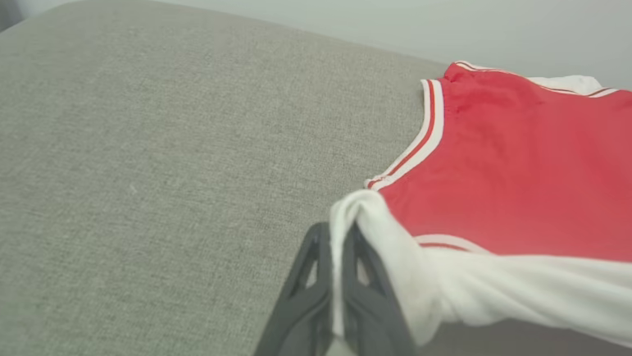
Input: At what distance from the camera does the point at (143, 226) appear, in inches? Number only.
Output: 8.0
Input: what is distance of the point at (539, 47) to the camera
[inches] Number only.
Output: 20.7
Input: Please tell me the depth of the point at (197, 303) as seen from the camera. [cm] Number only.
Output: 17.5
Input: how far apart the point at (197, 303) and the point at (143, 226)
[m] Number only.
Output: 0.053
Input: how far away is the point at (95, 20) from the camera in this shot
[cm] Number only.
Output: 37.7
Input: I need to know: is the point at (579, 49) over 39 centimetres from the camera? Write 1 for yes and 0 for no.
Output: 1
